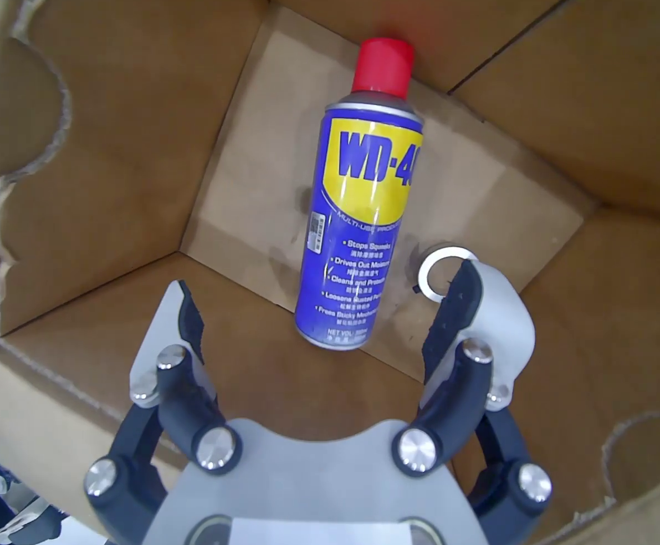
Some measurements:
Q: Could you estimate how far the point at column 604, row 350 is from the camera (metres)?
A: 0.144 m, roughly.
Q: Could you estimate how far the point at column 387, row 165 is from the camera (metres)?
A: 0.144 m, roughly.
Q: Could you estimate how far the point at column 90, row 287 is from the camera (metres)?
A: 0.162 m, roughly.
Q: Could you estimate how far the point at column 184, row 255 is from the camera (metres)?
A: 0.244 m, roughly.
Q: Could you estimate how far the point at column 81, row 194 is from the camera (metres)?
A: 0.125 m, roughly.
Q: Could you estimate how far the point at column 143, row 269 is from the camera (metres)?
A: 0.205 m, roughly.
